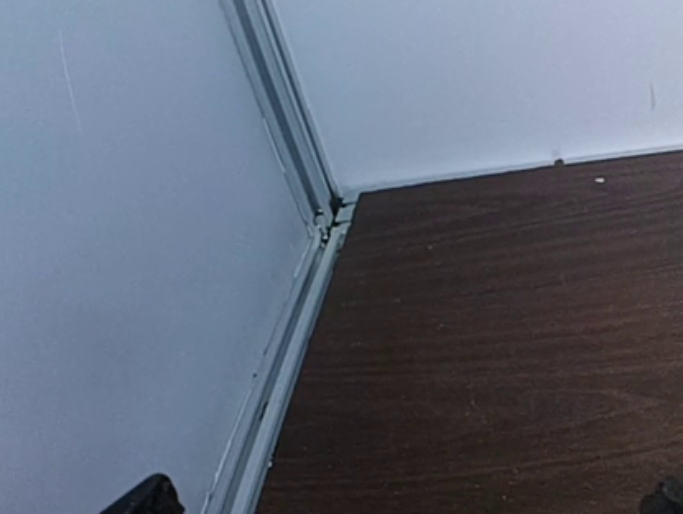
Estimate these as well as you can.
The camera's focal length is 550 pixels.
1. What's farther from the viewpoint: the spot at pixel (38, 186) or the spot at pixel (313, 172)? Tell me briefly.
The spot at pixel (313, 172) lies farther out.
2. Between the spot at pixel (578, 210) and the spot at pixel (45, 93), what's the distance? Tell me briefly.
My estimate is 34.4 centimetres.
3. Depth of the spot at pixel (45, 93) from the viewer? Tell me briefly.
Around 22.7 centimetres.
